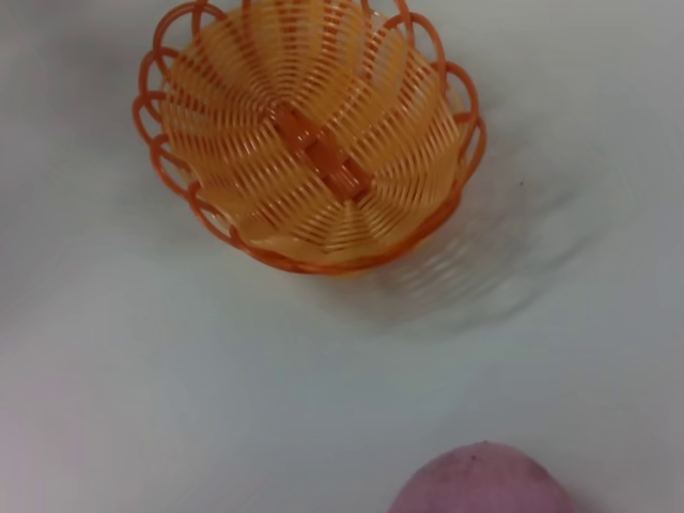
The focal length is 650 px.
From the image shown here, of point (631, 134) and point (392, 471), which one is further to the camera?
point (631, 134)

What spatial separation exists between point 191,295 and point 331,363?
2.99 inches

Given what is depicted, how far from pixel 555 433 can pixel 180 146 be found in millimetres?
197

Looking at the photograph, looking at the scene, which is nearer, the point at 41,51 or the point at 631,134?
the point at 631,134

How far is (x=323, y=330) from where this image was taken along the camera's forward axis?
0.873ft

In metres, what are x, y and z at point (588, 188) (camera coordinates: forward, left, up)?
(0.267, -0.098, 0.029)

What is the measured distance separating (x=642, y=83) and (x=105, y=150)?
268 mm

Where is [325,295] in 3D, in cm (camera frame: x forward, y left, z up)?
(27.4, 1.0, -1.6)

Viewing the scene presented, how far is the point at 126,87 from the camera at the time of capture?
371mm

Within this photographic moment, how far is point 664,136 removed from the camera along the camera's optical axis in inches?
10.62

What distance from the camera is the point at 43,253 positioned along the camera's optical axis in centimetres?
32.5

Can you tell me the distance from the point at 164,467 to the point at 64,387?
64 millimetres

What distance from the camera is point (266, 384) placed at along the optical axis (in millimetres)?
261

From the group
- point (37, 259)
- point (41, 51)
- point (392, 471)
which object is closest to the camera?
point (392, 471)

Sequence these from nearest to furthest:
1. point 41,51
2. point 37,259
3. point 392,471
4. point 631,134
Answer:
point 392,471 < point 631,134 < point 37,259 < point 41,51

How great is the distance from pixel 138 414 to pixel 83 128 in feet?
0.579

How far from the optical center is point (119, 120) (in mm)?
360

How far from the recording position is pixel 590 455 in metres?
0.219

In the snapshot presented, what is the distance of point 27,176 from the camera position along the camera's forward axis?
14.00 inches

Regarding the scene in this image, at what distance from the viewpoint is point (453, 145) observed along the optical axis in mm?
273

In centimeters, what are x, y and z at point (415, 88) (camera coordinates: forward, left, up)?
(29.2, -3.0, 7.7)

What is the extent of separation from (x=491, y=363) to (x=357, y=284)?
0.211 feet

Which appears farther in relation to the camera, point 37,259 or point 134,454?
point 37,259
